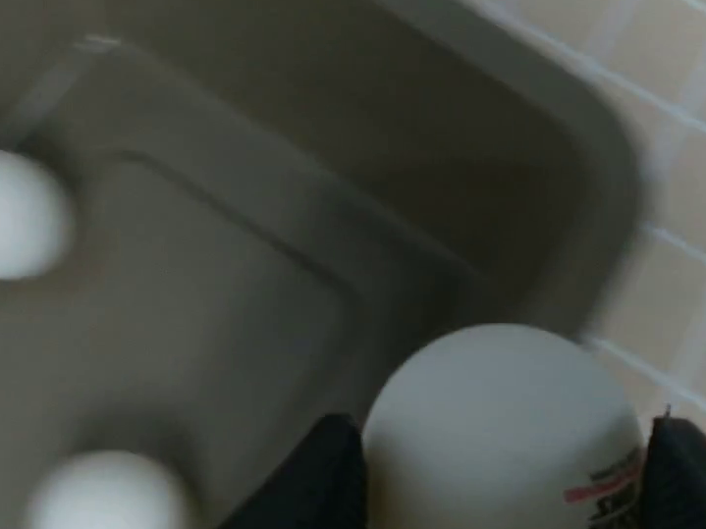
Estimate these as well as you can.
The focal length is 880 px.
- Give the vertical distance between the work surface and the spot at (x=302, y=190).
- 0.0 cm.
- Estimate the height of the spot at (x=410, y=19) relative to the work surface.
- 9.1 cm.
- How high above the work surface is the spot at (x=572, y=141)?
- 9.0 cm.
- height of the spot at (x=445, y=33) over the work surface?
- 9.1 cm.
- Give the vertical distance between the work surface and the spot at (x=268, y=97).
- 2.1 cm.
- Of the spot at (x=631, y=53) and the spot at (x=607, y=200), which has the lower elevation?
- The spot at (x=631, y=53).
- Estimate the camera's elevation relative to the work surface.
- 28.7 cm.
